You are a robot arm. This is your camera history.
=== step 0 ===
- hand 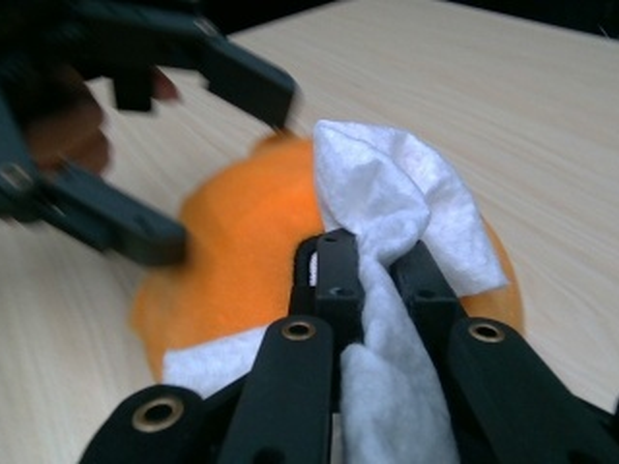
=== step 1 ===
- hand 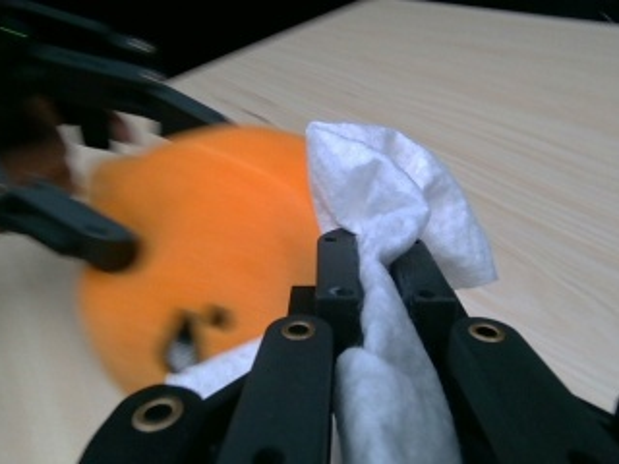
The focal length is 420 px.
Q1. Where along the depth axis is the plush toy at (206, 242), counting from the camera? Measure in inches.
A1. Approximately 5.2 inches

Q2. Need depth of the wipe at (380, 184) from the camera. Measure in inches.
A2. Approximately 4.1 inches

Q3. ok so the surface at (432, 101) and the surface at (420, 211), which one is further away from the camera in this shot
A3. The surface at (432, 101)

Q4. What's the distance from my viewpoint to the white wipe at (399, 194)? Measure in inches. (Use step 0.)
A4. Approximately 4.1 inches

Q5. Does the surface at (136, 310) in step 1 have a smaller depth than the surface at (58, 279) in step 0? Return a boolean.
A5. True

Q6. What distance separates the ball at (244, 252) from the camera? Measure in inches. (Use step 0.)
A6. Approximately 4.3 inches

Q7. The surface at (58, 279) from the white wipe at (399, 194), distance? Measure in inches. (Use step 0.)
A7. Approximately 9.1 inches

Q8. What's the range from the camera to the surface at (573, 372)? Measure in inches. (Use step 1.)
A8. Approximately 6.7 inches

